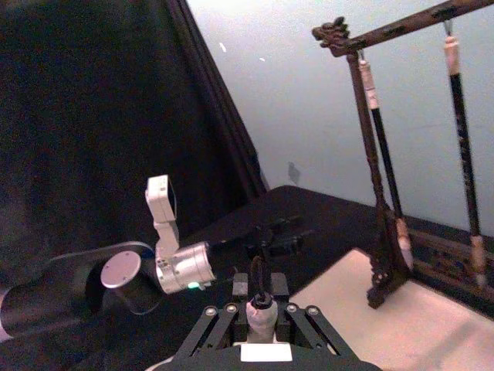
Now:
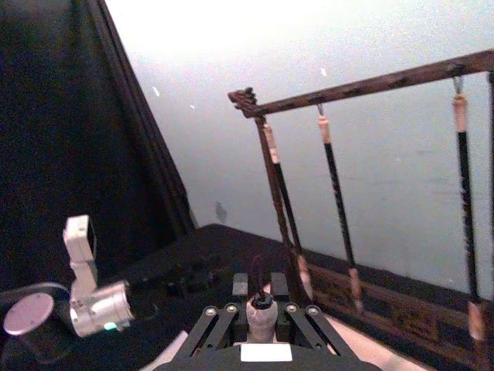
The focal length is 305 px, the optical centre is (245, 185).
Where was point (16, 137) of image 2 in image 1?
[97, 104]
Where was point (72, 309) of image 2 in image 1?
[158, 268]
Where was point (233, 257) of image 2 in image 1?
[310, 220]
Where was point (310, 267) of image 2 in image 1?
[413, 232]
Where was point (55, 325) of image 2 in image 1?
[144, 281]
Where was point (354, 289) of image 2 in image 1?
[475, 261]
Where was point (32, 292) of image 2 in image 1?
[121, 250]
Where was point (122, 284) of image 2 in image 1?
[202, 245]
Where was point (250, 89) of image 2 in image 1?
[341, 19]
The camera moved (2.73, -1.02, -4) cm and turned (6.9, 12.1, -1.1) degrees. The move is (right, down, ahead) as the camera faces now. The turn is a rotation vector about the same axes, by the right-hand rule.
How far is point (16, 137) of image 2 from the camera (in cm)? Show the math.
Match in image 1: (97, 104)
Lens distortion: small
Corrected for the turn = (97, 104) rotated by (-6.9, -12.1, 1.1) degrees = (14, 130)
Parallax in y = 130 - 137 = -7 px, too small to triangulate
Estimated depth ~ 79.8 cm
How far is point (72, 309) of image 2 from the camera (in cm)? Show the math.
Match in image 1: (158, 268)
Lens distortion: small
Corrected for the turn = (158, 268) rotated by (-6.9, -12.1, 1.1) degrees = (75, 316)
Parallax in y = 316 - 309 = 7 px, too small to triangulate
Estimated depth ~ 39.7 cm
